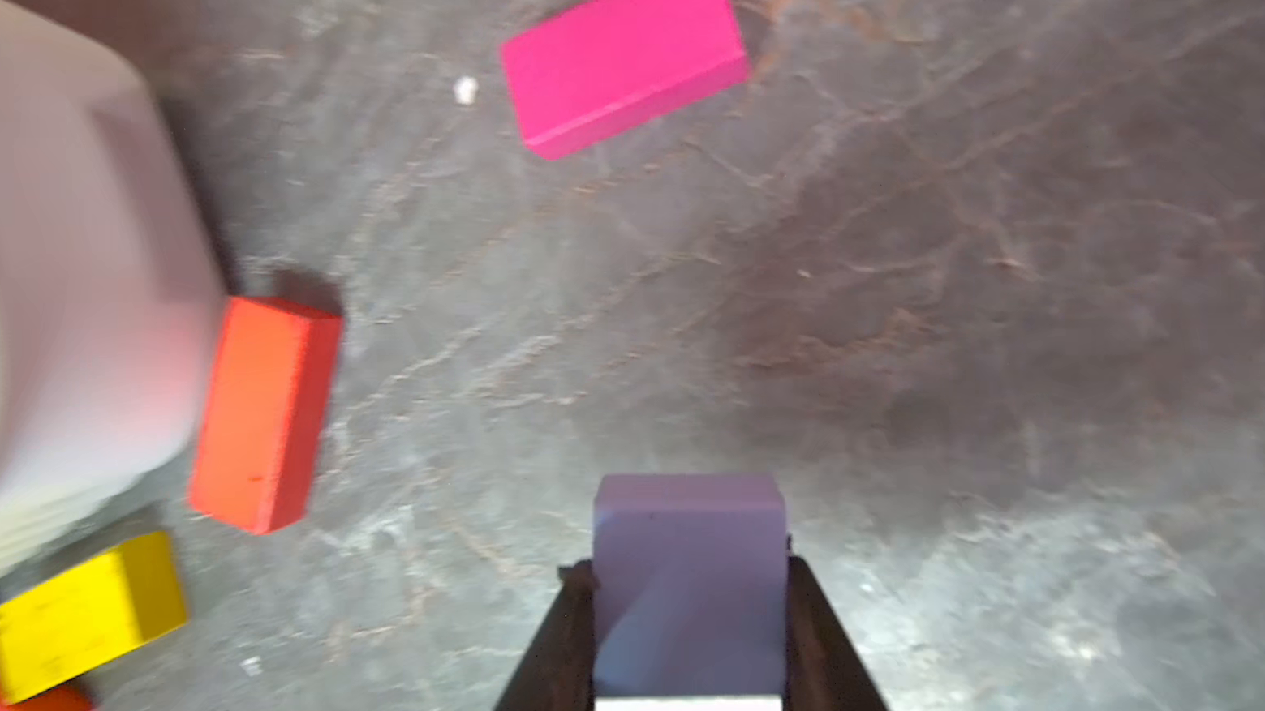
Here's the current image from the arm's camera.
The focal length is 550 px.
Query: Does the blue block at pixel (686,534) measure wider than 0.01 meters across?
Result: Yes.
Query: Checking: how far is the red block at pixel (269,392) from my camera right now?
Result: 0.157 meters.
